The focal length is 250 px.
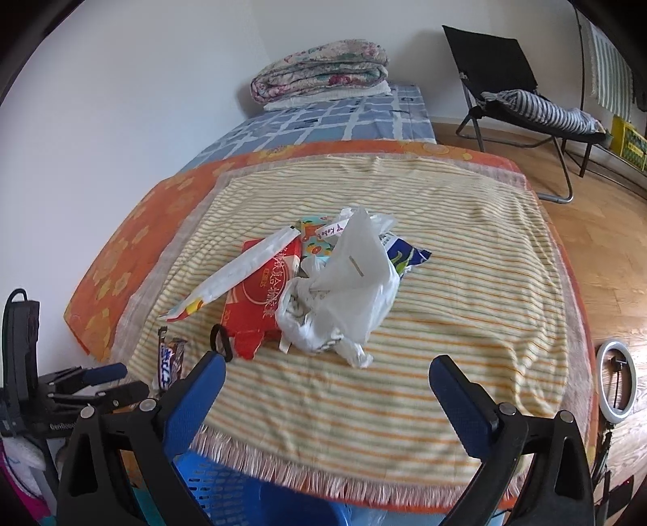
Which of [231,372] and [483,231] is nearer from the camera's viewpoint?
[231,372]

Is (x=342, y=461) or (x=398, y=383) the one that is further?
(x=398, y=383)

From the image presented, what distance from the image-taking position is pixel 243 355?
219 millimetres

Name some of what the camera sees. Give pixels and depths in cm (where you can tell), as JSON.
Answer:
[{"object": "crumpled white plastic bag", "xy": [347, 291], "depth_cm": 18.5}, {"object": "folded quilt", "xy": [319, 69], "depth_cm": 89.9}, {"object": "black folding chair", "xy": [491, 62]}, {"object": "flattened red carton", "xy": [262, 299], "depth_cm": 24.7}, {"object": "long white wrapper", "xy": [242, 270], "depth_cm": 26.8}, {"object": "blue-and-white packet", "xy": [408, 254], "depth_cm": 25.0}]

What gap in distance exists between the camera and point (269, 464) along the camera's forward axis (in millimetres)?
173

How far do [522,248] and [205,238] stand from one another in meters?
0.474

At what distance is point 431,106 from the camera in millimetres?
1279

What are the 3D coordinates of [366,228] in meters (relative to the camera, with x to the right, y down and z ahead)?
(0.030, -0.039, 0.179)

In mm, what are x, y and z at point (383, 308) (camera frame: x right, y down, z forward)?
(41, 19, 171)

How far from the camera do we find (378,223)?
255 mm

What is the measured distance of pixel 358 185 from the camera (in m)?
0.377

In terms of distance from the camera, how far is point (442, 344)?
20.6 centimetres

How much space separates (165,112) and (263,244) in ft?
3.271

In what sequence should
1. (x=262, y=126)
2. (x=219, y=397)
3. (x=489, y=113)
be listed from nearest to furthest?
(x=219, y=397) < (x=489, y=113) < (x=262, y=126)

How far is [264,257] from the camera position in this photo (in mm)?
273

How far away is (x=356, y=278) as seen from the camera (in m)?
0.182

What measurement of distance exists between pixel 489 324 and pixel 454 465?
0.450 feet

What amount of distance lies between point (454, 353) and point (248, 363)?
19.7 centimetres
